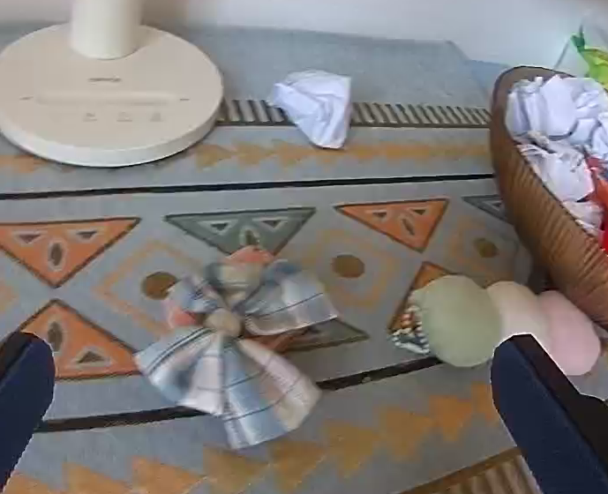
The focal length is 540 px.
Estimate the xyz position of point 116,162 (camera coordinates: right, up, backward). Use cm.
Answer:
(-10.3, 4.5, -28.4)

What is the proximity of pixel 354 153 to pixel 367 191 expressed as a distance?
3.8 centimetres

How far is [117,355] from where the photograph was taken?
0.218m

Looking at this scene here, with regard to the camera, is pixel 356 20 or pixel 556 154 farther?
pixel 356 20

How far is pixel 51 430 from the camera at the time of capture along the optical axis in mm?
187

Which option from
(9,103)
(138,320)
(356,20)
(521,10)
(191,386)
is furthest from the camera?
(521,10)

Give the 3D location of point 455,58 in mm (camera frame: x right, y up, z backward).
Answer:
(152, 182, -498)

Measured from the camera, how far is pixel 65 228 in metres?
0.254

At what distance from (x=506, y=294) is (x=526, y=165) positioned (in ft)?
0.219

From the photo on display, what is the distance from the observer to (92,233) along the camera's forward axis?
0.257 metres

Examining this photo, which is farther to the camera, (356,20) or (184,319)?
(356,20)

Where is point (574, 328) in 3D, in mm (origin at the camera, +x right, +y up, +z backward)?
(145, -47, -264)

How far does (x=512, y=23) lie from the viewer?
523 mm

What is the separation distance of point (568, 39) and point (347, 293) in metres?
0.496

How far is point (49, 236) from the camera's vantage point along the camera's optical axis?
0.247 m

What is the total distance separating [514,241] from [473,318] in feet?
0.402

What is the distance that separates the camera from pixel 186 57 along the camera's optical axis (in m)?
0.357

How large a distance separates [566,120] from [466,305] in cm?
17.2

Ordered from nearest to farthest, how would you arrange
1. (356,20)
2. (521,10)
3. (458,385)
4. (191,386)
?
(191,386) → (458,385) → (356,20) → (521,10)

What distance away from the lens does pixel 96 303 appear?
0.761ft

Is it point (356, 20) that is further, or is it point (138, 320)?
point (356, 20)

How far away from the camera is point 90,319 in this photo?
0.225 m

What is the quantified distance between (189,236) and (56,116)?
0.108 meters
